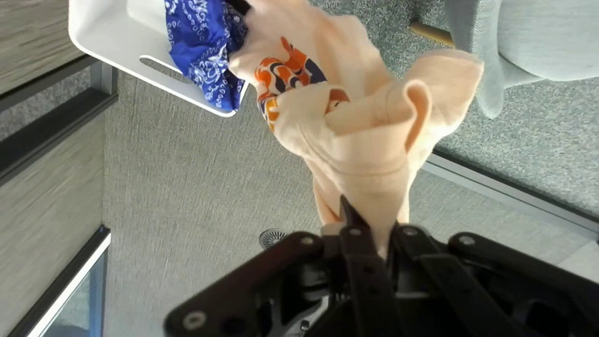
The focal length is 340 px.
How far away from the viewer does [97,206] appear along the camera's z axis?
78.88 inches

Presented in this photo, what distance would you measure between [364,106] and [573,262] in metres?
2.211

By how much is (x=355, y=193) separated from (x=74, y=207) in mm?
1927

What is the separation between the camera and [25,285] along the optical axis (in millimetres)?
1569

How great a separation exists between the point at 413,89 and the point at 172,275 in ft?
8.451

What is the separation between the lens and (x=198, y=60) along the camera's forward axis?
57.5 cm

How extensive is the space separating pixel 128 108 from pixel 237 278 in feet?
5.670

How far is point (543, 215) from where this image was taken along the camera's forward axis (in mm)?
1645

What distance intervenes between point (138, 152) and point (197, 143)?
340 mm

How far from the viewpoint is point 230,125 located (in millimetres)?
1596

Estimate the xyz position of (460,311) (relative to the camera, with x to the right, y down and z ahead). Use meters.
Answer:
(0.038, 0.034, 0.083)

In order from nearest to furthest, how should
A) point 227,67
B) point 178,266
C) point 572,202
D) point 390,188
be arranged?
1. point 390,188
2. point 227,67
3. point 572,202
4. point 178,266

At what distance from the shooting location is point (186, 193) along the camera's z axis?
6.285 feet

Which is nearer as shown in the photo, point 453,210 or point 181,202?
point 453,210

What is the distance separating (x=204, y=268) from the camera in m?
2.315

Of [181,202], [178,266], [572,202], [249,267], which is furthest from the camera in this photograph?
[178,266]

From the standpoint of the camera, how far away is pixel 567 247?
5.745ft

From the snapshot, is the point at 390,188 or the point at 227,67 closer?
the point at 390,188

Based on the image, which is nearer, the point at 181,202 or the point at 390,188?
the point at 390,188

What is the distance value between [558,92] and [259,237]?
1588 millimetres

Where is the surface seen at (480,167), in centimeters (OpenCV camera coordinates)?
(80.7, -1.1, 154.8)

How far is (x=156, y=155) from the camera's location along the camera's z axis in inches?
69.90

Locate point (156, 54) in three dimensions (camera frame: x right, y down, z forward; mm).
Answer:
(-273, -219, 647)
